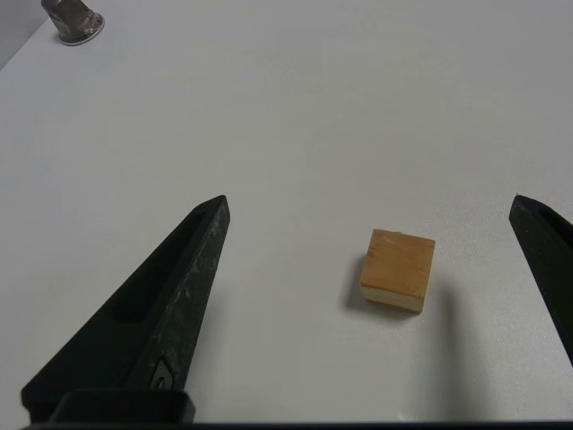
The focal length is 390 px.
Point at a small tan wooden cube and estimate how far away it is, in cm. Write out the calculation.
Position in the image: (400, 252)
Endpoints: (389, 304), (404, 234)
Size in the image = sqrt((404 - 389)^2 + (304 - 234)^2) = 72 px
True size ≈ 3.0 cm
Distance from the camera = focal length * true size / size in the image = 390 * 3.0 / 72 = 16.2 cm
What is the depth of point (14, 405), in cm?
16.5
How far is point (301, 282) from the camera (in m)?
0.18
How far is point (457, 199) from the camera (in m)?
0.19
